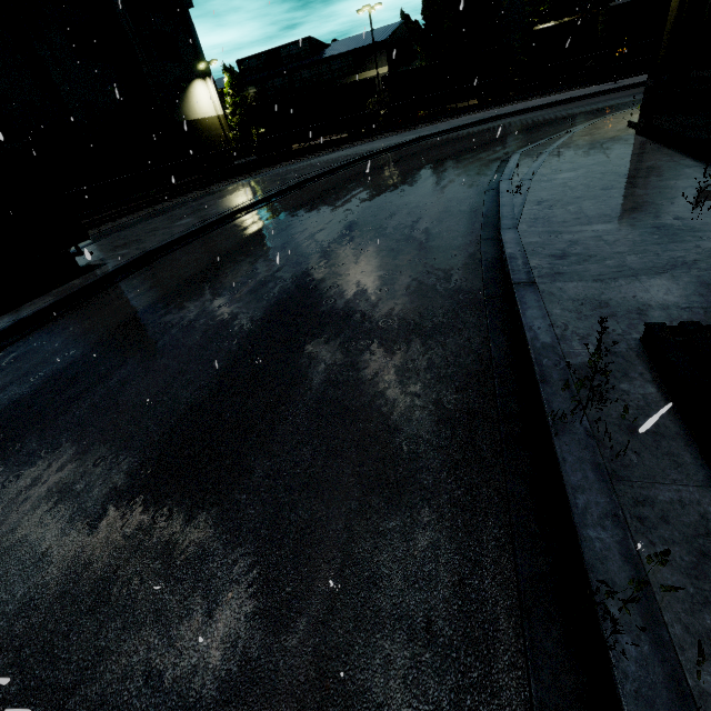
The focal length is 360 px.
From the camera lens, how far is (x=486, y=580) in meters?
2.60

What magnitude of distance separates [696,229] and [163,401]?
882 centimetres

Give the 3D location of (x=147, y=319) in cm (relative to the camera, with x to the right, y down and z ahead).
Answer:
(-470, -81, 802)

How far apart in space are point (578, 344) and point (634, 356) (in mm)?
527

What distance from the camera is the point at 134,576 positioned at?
3160mm

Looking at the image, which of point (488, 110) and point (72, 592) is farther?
point (488, 110)

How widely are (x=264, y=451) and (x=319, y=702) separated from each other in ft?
7.44

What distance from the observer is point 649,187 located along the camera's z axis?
7.75m

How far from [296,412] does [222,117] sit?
53.6 meters

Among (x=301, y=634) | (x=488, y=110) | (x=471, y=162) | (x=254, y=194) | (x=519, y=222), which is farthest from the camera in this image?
(x=488, y=110)

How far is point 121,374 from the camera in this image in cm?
618

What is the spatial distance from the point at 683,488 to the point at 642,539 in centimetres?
58

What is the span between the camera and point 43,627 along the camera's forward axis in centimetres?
296

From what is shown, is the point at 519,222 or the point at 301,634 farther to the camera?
the point at 519,222

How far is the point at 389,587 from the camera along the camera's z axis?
269 centimetres

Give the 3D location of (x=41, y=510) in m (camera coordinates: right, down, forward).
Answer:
(-3.53, 1.75, 4.00)

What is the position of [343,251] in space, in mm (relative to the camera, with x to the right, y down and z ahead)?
(-299, -2664, 9117)

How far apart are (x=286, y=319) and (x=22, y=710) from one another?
18.3 feet

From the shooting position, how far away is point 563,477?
2824mm

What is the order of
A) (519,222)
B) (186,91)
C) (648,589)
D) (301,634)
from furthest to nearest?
(186,91) > (519,222) > (301,634) > (648,589)

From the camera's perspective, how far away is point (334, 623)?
257cm

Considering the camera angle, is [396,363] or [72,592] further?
[396,363]

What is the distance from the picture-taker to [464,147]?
18719 mm
